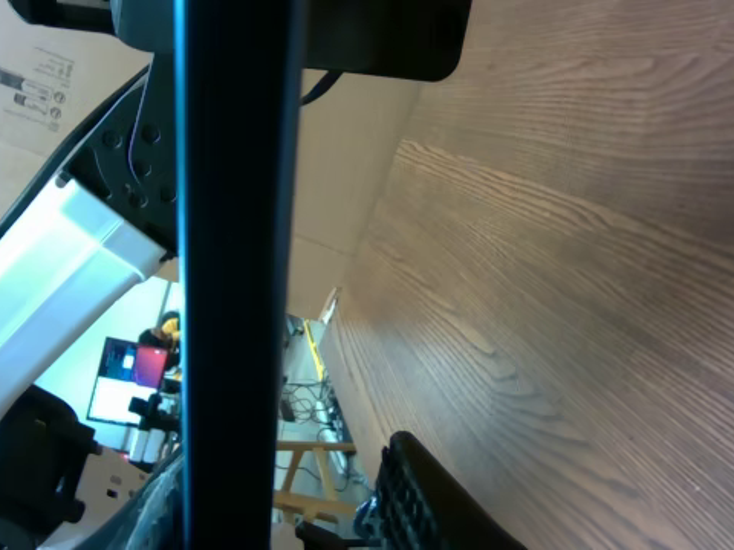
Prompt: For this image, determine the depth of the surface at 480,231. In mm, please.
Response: 583 millimeters

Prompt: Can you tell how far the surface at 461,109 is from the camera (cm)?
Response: 70.8 centimeters

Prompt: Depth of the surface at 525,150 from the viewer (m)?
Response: 0.550 meters

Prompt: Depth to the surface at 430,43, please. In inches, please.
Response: 4.3 inches

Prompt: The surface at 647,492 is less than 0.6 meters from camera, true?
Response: Yes

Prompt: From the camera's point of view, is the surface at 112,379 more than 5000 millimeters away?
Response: No

